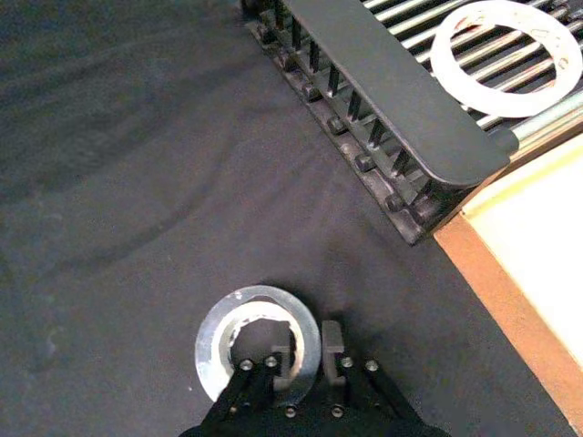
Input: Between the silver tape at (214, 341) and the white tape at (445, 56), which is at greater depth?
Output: The white tape.
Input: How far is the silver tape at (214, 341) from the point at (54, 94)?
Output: Looks like 21.9 centimetres.
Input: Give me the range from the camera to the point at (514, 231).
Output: Approximately 21.2 centimetres.
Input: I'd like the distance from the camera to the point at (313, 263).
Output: It's about 20.7 centimetres away.
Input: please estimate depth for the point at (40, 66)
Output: 26.8 centimetres from the camera.
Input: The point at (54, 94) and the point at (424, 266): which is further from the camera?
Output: I'd go with the point at (54, 94).
